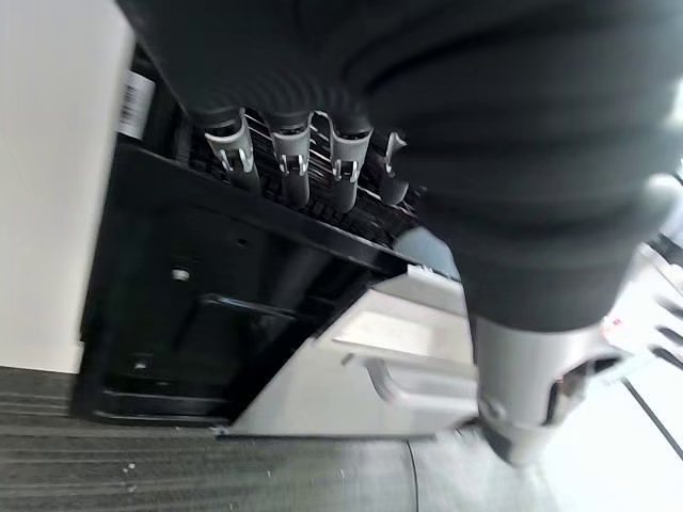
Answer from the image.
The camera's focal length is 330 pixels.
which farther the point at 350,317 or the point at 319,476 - the point at 319,476
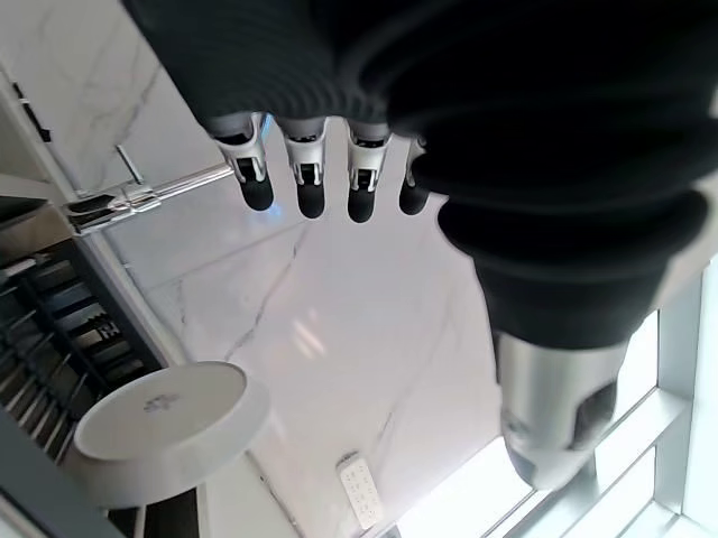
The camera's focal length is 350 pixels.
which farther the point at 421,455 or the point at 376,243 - the point at 421,455
